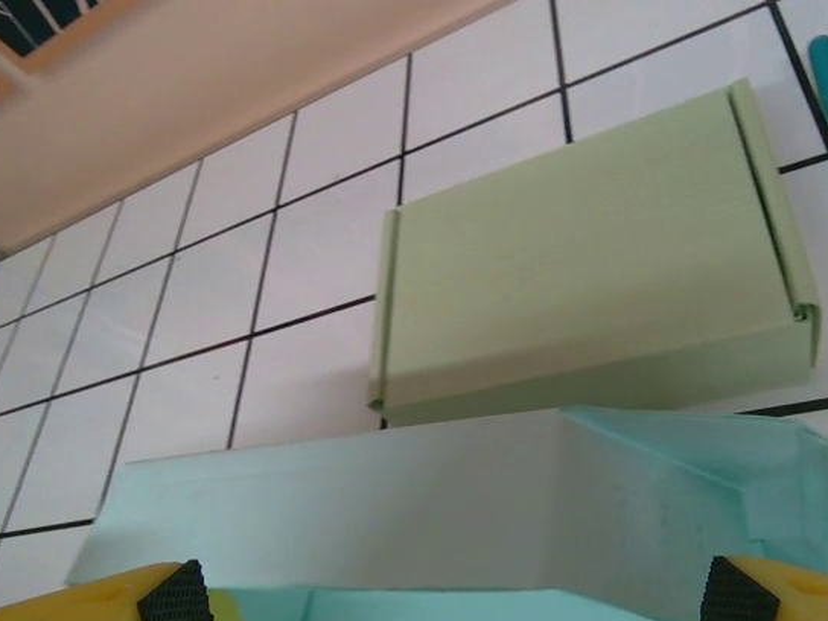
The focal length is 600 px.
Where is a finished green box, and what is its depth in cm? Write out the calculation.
Pixel: (626, 267)
Edges: (371, 360), (794, 224)
Span in the image = sqrt((794 - 371)**2 + (360 - 224)**2) = 444 px
True span ~ 15.2 cm
Depth = focal length * true span / span in the image = 600 * 15.2 / 444 = 20.5 cm
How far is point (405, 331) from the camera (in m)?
0.240
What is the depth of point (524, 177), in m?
0.244
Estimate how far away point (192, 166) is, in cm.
49.4
